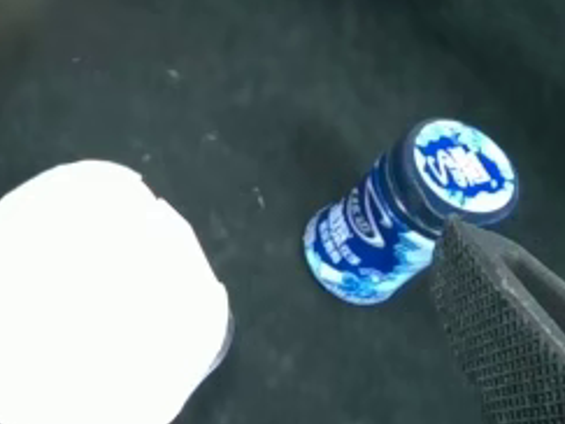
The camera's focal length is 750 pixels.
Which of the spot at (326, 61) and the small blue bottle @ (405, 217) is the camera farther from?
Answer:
the spot at (326, 61)
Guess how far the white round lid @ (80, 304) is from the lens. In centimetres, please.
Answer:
approximately 26.1 centimetres
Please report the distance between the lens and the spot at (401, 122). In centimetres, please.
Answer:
approximately 41.7 centimetres
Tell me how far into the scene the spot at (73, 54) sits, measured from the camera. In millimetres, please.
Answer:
approximately 341 millimetres
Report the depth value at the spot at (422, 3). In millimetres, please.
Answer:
approximately 471 millimetres
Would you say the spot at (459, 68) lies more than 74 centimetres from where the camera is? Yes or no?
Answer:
no
